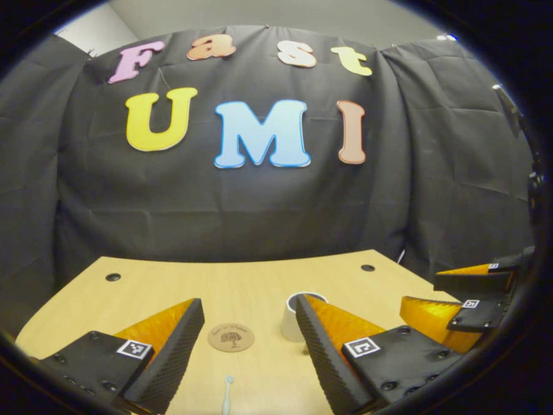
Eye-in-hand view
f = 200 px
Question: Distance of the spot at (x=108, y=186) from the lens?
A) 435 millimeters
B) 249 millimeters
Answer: A

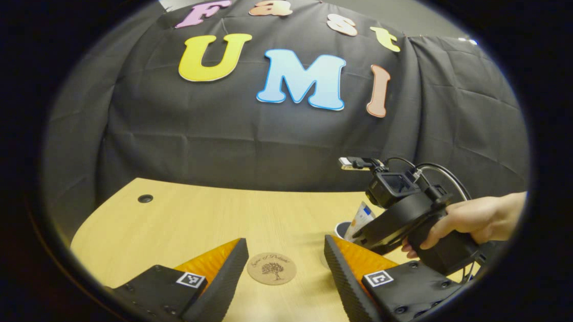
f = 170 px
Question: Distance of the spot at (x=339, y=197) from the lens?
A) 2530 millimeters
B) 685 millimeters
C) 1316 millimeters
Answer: B

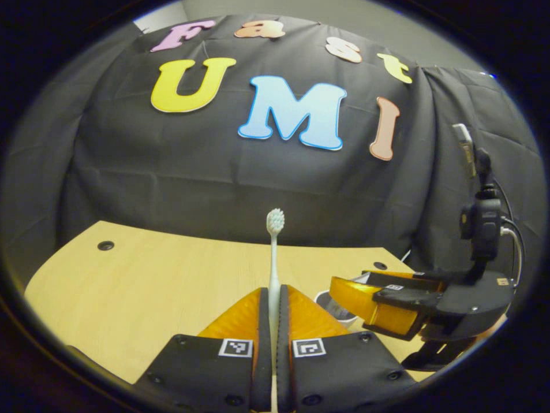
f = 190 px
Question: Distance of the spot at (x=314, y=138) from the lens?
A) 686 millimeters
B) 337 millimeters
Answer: A

